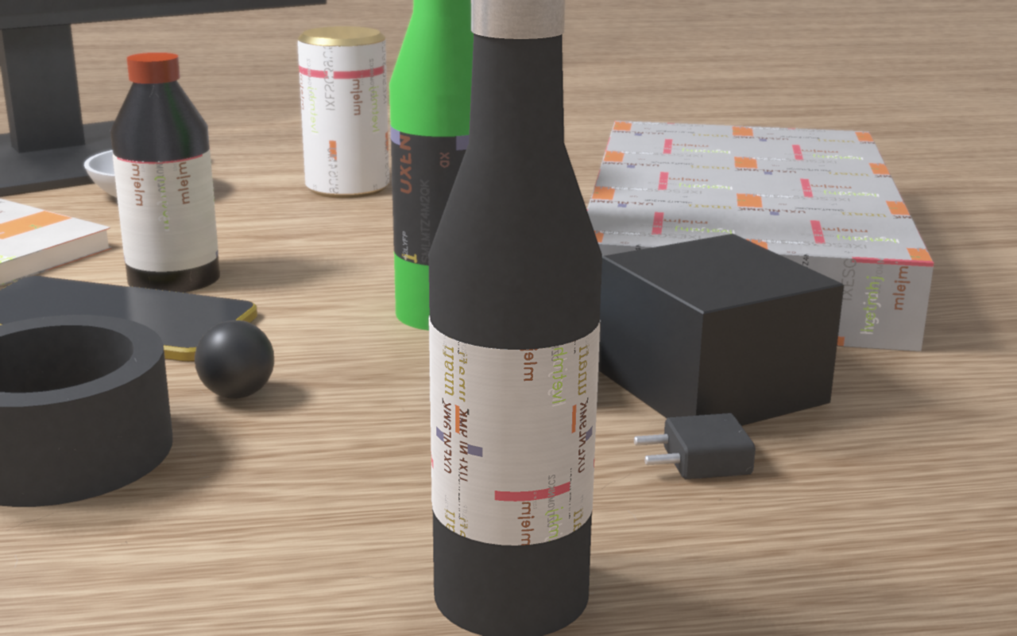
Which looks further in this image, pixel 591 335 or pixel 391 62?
pixel 391 62

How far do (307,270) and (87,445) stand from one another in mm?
297

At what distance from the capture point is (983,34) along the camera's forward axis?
1.72m

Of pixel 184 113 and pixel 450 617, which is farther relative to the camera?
pixel 184 113

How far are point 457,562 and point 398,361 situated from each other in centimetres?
24.4

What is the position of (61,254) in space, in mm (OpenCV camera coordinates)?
(-293, -41, 822)

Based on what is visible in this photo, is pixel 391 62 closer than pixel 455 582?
No

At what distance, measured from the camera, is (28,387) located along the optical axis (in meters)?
0.61

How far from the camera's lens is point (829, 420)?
2.046 feet

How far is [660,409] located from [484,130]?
0.850 feet

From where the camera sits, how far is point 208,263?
30.95 inches

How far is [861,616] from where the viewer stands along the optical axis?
0.47 m

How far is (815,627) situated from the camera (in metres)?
0.47

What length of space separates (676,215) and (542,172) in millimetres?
364

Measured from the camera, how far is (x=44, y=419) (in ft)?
1.73

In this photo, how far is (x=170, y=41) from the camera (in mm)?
1604

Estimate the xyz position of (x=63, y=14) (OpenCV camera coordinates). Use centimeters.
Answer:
(-36.2, -24.7, 102.2)

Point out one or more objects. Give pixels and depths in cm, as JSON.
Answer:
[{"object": "bottle", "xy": [164, 180], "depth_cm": 75.0}, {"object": "charger", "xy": [703, 446], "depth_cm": 56.2}]
